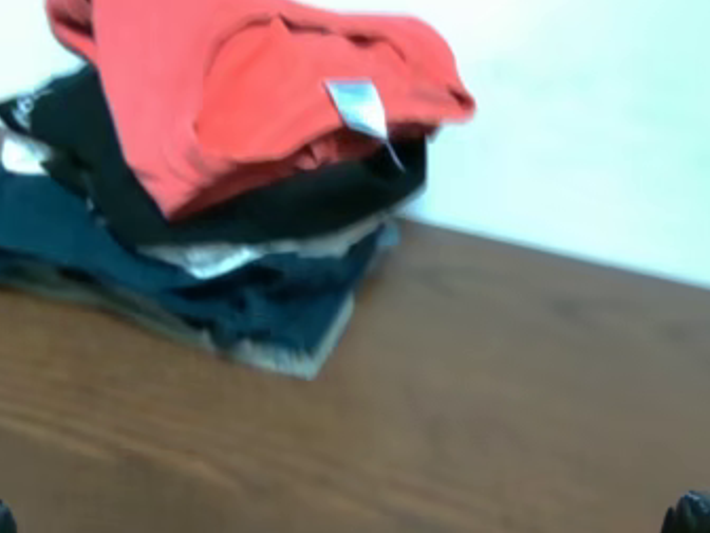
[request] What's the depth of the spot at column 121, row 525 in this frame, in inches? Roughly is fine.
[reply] 12 inches
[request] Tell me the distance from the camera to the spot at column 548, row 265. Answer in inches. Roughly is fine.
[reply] 25 inches
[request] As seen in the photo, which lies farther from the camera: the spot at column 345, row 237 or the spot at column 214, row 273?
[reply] the spot at column 345, row 237
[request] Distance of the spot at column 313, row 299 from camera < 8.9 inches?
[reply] no
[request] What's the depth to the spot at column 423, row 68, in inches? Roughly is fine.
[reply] 17 inches
